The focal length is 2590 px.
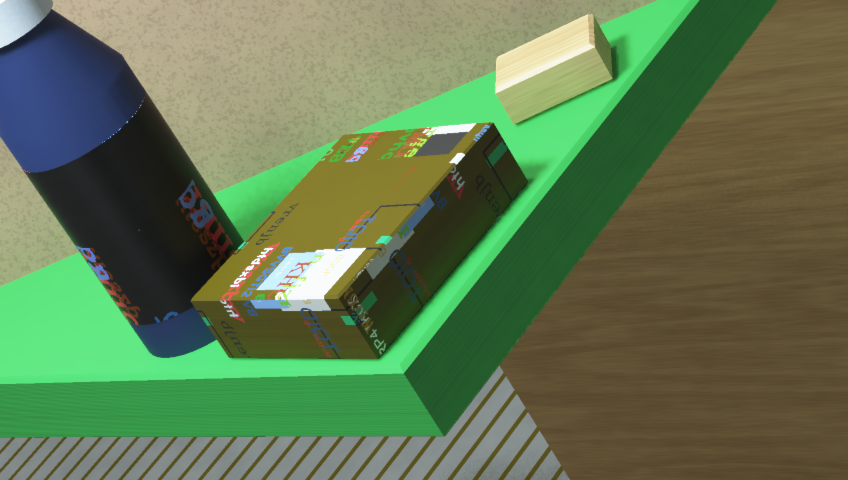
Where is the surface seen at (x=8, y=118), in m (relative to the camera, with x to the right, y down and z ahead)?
(-0.136, -0.040, 0.849)

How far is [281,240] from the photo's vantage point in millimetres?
853

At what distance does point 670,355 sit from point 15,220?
0.915 metres

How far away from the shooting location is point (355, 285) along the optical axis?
31.65 inches

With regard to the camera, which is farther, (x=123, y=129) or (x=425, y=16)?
(x=425, y=16)

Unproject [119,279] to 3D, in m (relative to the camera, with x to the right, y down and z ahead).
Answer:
(-0.102, 0.013, 0.872)

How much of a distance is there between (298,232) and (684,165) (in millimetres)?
883

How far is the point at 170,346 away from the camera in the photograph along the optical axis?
88.4cm

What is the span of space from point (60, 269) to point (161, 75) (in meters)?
0.093

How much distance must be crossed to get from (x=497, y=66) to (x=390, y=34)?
0.179 ft

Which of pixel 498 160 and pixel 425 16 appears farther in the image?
pixel 425 16

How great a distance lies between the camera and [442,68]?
94.9cm

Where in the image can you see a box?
[361,243]

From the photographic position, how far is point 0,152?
3.235 feet

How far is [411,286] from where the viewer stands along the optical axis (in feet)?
2.691

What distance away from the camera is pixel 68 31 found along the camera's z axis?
84.8cm

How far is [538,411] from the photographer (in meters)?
1.983

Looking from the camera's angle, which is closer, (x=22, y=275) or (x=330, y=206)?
(x=330, y=206)
